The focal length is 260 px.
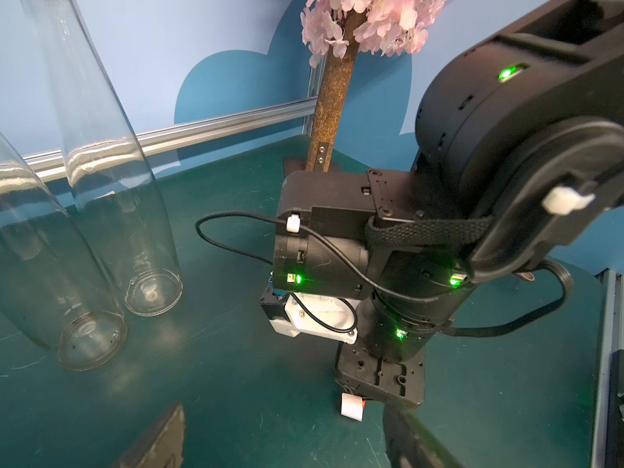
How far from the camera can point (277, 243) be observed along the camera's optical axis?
15.3cm

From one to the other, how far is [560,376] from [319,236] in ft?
1.353

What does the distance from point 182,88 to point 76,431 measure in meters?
0.520

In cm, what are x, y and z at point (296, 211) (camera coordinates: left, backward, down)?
(0.9, -14.3, -1.1)

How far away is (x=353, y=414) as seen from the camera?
259 millimetres

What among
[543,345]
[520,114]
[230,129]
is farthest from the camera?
[230,129]

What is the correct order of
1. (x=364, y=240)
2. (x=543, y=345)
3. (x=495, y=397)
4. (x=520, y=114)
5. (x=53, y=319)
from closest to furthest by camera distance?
1. (x=520, y=114)
2. (x=364, y=240)
3. (x=53, y=319)
4. (x=495, y=397)
5. (x=543, y=345)

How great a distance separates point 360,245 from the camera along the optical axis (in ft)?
0.500

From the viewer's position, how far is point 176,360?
10.36 inches

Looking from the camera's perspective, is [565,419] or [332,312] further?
[565,419]

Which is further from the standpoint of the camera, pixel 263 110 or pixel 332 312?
pixel 263 110

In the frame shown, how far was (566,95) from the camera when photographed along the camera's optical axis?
10.3cm

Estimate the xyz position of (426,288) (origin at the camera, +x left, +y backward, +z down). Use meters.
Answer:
(-0.064, -0.157, 0.030)

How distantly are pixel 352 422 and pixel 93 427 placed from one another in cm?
24.6

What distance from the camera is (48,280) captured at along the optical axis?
6.72 inches

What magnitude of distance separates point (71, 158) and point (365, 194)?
216 millimetres

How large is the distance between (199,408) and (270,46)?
66.3 cm

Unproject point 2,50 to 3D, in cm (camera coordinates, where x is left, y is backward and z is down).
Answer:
(39.1, -30.6, -21.9)

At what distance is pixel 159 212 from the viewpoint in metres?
0.243

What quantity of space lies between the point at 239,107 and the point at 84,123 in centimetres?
48.2

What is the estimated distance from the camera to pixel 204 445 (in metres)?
0.217

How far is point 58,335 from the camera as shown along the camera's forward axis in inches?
7.69

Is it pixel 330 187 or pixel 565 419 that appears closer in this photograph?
pixel 330 187
